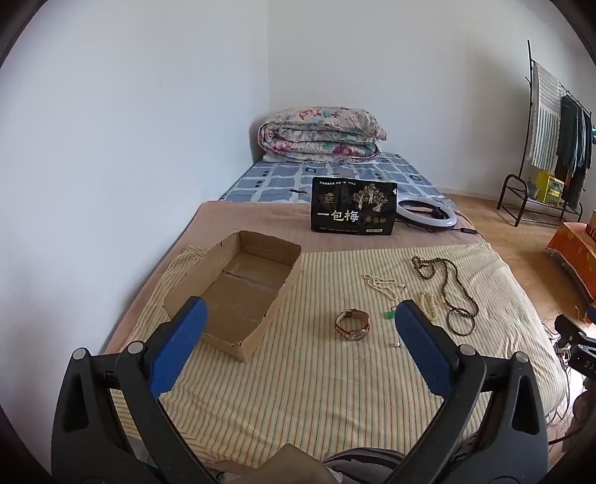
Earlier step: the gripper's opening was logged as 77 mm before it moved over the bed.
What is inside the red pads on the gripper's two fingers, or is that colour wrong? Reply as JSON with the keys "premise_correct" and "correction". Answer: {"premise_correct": false, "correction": "The pads on the gripper's fingers are blue, not red."}
Is the striped cloth at (317, 391) further away from the camera than the cardboard box at (238, 290)? Answer: No
depth of the spot at (294, 411)
Reply in plain English. Answer: The distance from the camera to the spot at (294, 411) is 253 mm.
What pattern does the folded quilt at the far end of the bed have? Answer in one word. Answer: Floral
Depth check: is the brown-strap watch at (352, 324) in front of the spot at (357, 164) from the camera's point of view? Answer: Yes
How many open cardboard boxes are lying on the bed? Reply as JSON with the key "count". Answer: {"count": 1}
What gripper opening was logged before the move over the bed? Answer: The gripper's opening was logged as 77 mm.
